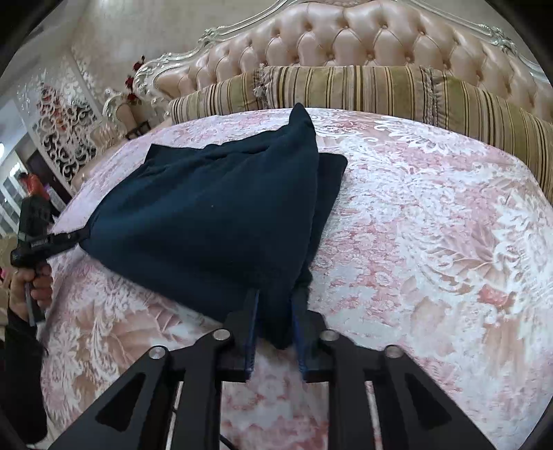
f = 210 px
[request] Is the striped bolster at pixel 380,87 farther from the camera than the pink floral bedspread at pixel 432,224, or is it the other way around? Tell me briefly.
[reply] My answer is the striped bolster.
[request] How far off is the dark navy garment at pixel 207,207 from whoever took this picture? Tell me briefly.
[reply] Looks like 15.2 centimeters.
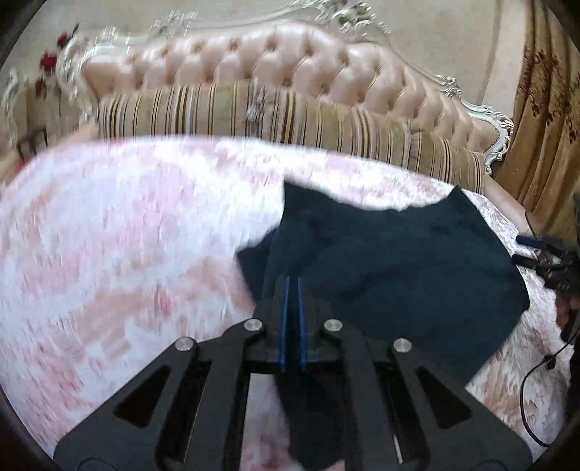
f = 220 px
[request] Is the tufted headboard at pixel 290,65 farther from the camera than the wide bed at pixel 109,236, or is it the other way around? Tell me briefly.
[reply] My answer is the tufted headboard.
[request] How far off is the spot at 143,202 from whoever took this picture? Tell me briefly.
[reply] Looks like 21.0 centimeters.
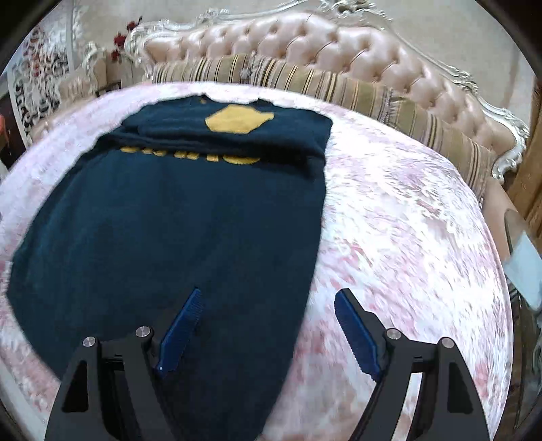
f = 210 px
[request] Is the navy shirt at pixel 176,217 farther from the camera than the spot at 342,380, or is it the other way around? Tell me briefly.
[reply] My answer is the navy shirt at pixel 176,217.
[request] How far off is the pink-mottled bed at pixel 406,237 from whoever took this picture? Tell me briefly.
[reply] Looks like 18.9 centimeters.
